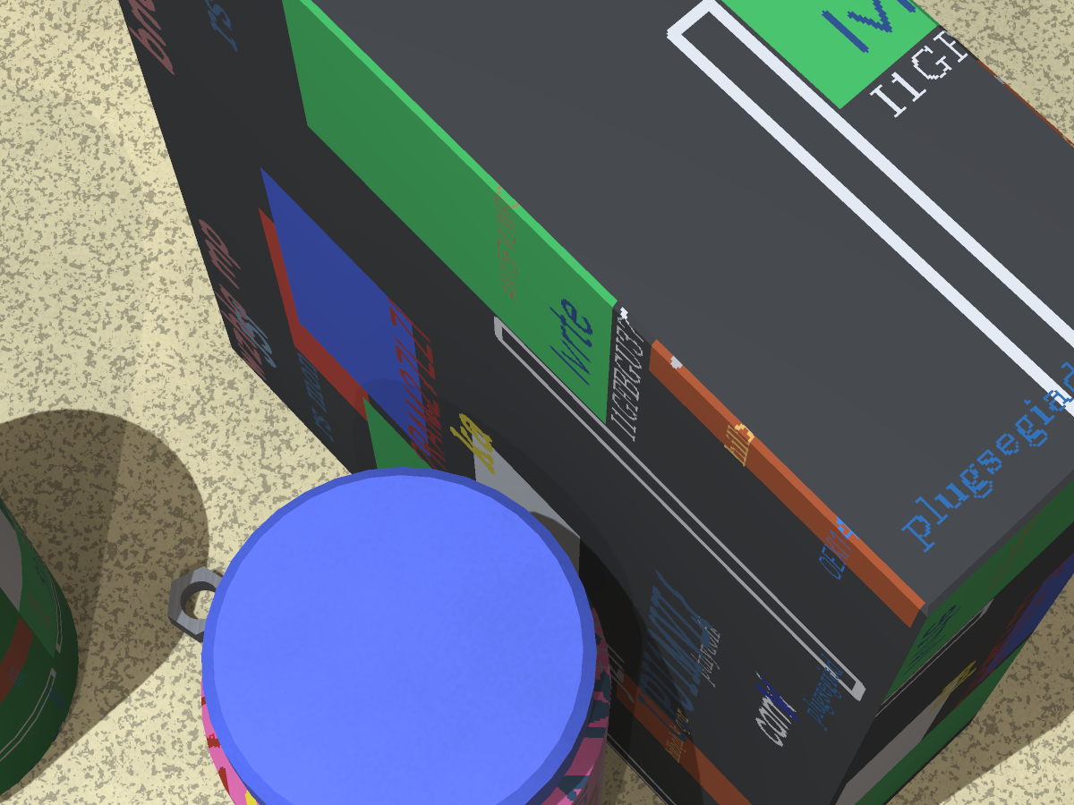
(1) Which object, the point at (654, 597) or the point at (719, 222), has more distance to the camera?
Solution: the point at (654, 597)
(2) From this vantage point, how far off is the point at (4, 630)? Round it.
Solution: ~44 centimetres
(3) At what distance from the camera does the point at (339, 682) appear? Round it.
Solution: ~35 centimetres
(4) Say how far the point at (832, 604) is from the point at (617, 712). Round it.
Solution: ~16 centimetres
(5) What distance is the point at (617, 712) from the camera at? Round it.
Solution: ~47 centimetres
